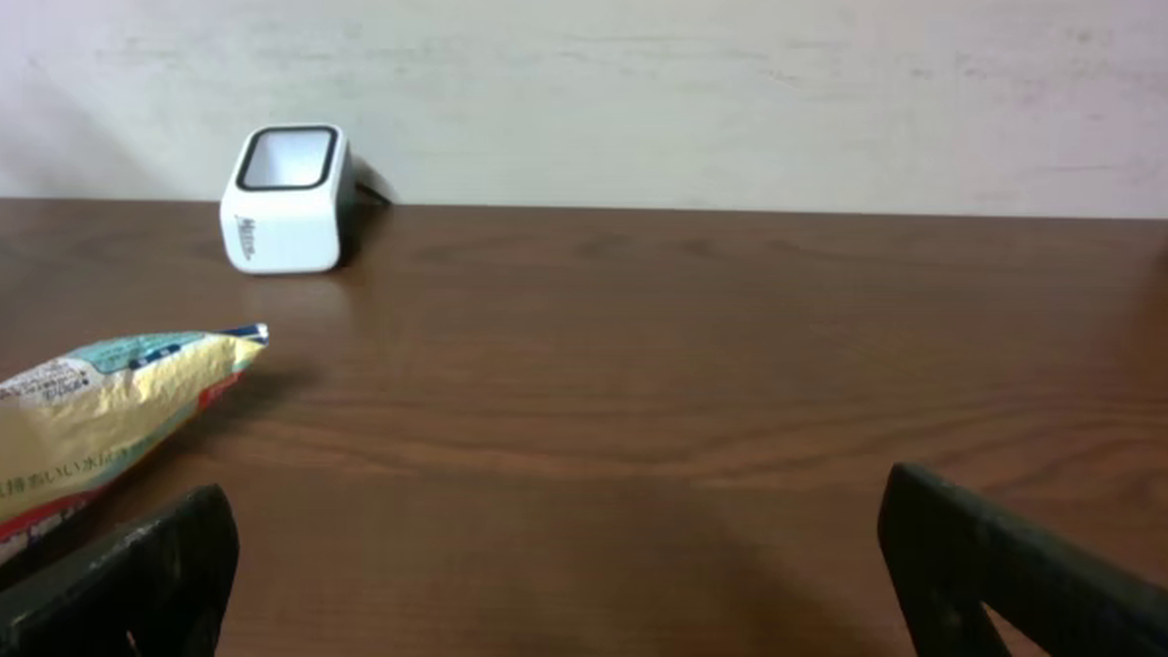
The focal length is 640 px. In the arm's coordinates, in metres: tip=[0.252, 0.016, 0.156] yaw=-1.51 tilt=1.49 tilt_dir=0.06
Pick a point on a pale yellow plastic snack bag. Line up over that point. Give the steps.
Pale yellow plastic snack bag: at (32, 445)
Spot straight below the gripper: below the picture
Error right in the picture ≈ -0.204 m
Error up in the picture ≈ 0.123 m
Picture right, in the arm's axes = (cos(yaw), sin(yaw)) = (cos(-1.51), sin(-1.51)) = (0.061, -0.998)
Picture up, in the arm's axes = (-sin(yaw), cos(yaw)) = (0.998, 0.061)
Move = error right · picture right + error up · picture up = -0.204 · (0.061, -0.998) + 0.123 · (0.998, 0.061) = (0.110, 0.211) m
New position = tip + move = (0.252, 0.016) + (0.110, 0.211) = (0.362, 0.227) m
Distance to move = √(0.110² + 0.211²) = 0.238 m
Lined up before moving (within 0.02 m)? 0.238 ≥ 0.02, so no
